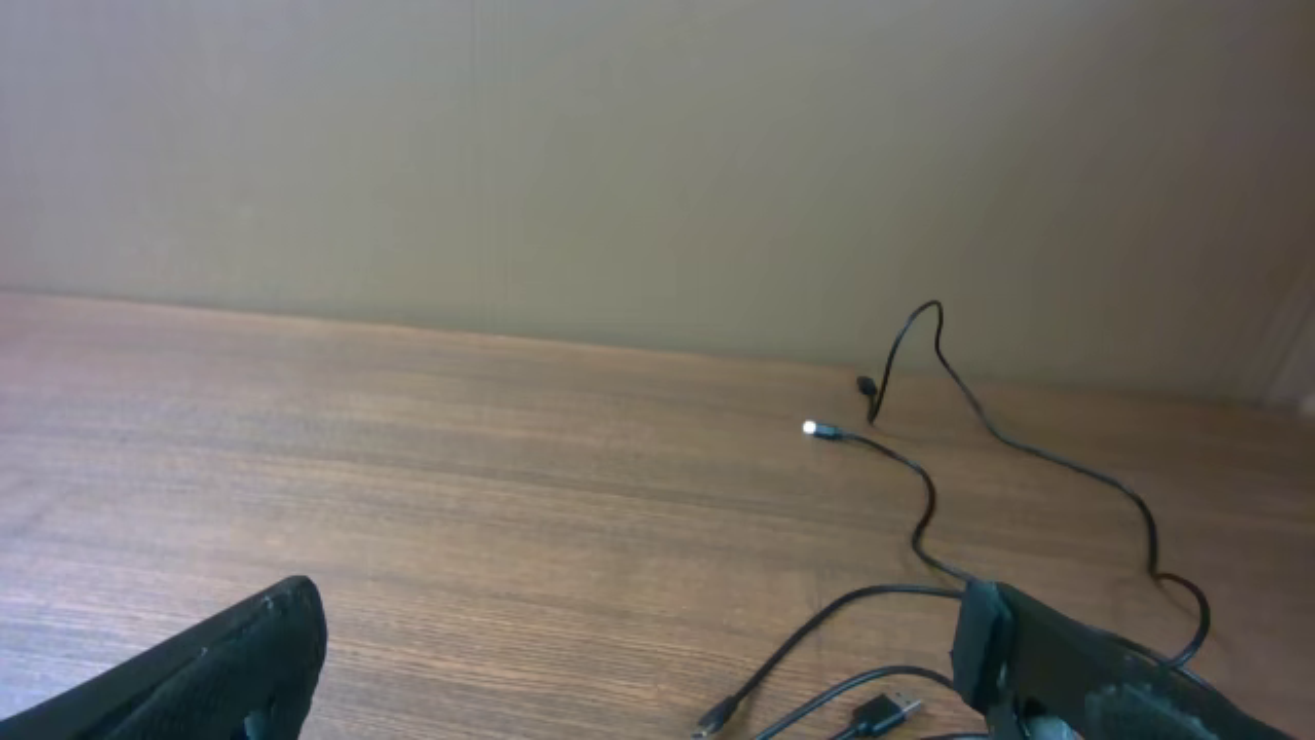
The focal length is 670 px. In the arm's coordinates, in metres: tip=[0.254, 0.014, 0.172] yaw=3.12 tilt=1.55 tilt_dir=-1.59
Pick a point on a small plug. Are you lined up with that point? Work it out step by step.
Small plug: at (888, 710)
Going straight down, the gripper lands: below the image
Offset right in the image ≈ 0.112 m
Offset up in the image ≈ 0.125 m
Image right, in the arm's axes = (cos(yaw), sin(yaw)) = (cos(3.12), sin(3.12)) = (-1.000, 0.022)
Image up, in the arm's axes = (-sin(yaw), cos(yaw)) = (-0.022, -1.000)
Move = offset right * image right + offset up * image up = 0.112 * (-1.000, 0.022) + 0.125 * (-0.022, -1.000) = (-0.115, -0.123) m
New position = tip + move = (0.254, 0.014) + (-0.115, -0.123) = (0.139, -0.109) m
Distance to move = sqrt((-0.115)^2 + (-0.123)^2) = 0.168 m
Lined up (within 0.02 m)? 0.168 >= 0.02, so no
